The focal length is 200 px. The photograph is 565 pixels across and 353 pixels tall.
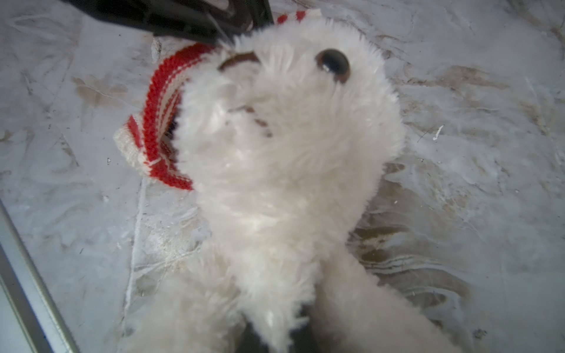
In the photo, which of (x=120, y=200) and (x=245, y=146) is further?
(x=120, y=200)

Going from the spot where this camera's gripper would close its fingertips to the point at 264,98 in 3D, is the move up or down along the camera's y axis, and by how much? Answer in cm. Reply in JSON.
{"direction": "up", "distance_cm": 7.3}

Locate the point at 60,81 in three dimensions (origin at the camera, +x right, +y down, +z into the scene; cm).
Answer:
(-21.2, -8.5, 19.5)

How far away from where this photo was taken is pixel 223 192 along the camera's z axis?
0.067m

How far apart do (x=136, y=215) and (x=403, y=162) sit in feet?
0.738

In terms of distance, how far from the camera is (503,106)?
188 mm

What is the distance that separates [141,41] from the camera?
20.9cm

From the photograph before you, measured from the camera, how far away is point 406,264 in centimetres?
14.9

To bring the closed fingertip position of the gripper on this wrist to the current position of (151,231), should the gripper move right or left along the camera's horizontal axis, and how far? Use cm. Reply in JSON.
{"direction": "left", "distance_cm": 9.7}

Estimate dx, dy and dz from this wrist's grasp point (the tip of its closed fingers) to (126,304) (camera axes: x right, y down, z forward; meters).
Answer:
(-0.107, 0.037, 0.047)

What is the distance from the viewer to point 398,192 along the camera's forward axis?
16.4 cm

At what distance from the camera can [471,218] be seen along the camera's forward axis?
15.8 cm

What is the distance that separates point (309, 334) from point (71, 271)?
0.606 feet

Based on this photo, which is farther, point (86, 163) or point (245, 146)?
point (86, 163)

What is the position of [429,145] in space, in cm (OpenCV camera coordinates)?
(13.4, -2.4, 17.6)

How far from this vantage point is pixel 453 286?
14.5 centimetres

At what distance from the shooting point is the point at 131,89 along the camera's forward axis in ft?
0.630

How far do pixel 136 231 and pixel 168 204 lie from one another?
30mm

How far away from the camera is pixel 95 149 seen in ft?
0.572

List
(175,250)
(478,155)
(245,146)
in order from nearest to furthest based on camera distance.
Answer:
1. (245,146)
2. (175,250)
3. (478,155)

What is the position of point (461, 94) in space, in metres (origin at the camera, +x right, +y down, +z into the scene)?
(0.177, -0.072, 0.191)

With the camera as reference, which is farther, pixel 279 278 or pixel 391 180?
pixel 391 180

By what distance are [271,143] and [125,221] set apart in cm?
15.8

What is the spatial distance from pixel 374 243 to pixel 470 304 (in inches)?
2.91

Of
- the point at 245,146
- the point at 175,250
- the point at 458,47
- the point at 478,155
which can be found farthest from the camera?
the point at 458,47

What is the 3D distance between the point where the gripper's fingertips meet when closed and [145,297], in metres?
0.110

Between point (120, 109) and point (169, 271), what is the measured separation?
14.7cm
